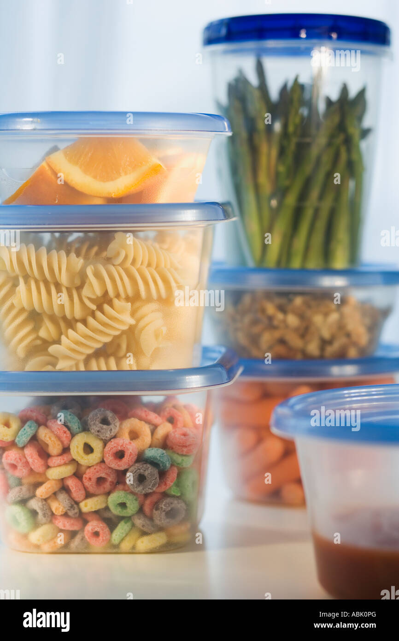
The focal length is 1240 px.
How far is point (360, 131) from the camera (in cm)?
75.7
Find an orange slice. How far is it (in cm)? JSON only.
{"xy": [106, 165], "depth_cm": 64.1}
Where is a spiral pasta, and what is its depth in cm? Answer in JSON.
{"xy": [92, 333], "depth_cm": 63.5}
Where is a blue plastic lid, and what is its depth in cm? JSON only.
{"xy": [298, 29], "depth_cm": 73.4}
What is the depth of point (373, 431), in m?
0.576
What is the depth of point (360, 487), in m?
0.597
